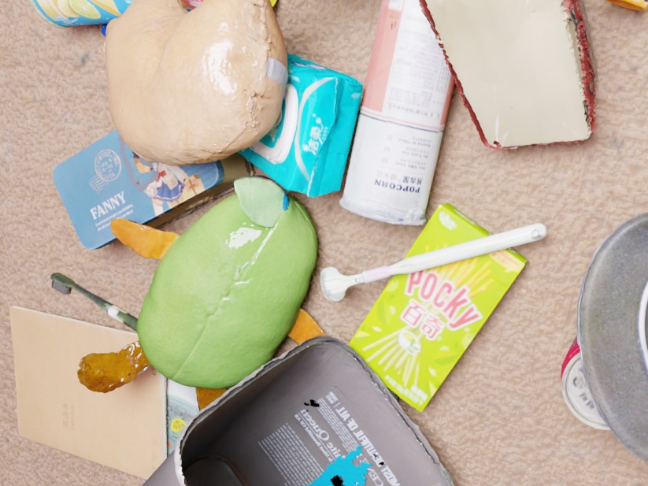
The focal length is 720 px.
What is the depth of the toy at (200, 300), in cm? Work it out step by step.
Edge pixels: (81, 382), (306, 209)
Actual span across the line of sight: about 24.8 cm
Span in the image = sqrt((306 - 81)^2 + (382 - 209)^2) = 284 px
Distance from the camera = focal length * actual span / span in the image = 720 * 24.8 / 284 = 62.9 cm
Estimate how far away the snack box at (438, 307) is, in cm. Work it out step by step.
Edge pixels: (486, 229), (380, 378)
Actual span across the line of sight: about 15.1 cm
Span in the image = sqrt((486 - 380)^2 + (378 - 229)^2) = 183 px
Distance from the camera = focal length * actual span / span in the image = 720 * 15.1 / 183 = 59.4 cm
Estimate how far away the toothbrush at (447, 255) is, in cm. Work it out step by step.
Edge pixels: (319, 284), (546, 235)
Actual span across the line of sight: about 18.3 cm
Span in the image = sqrt((546 - 319)^2 + (284 - 235)^2) = 232 px
Distance from the camera = focal length * actual span / span in the image = 720 * 18.3 / 232 = 56.8 cm
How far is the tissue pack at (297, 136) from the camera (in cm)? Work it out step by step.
Edge pixels: (341, 72), (283, 188)
Actual span across the line of sight: about 10.3 cm
Span in the image = sqrt((341 - 283)^2 + (188 - 72)^2) = 130 px
Distance from the camera = focal length * actual span / span in the image = 720 * 10.3 / 130 = 57.0 cm
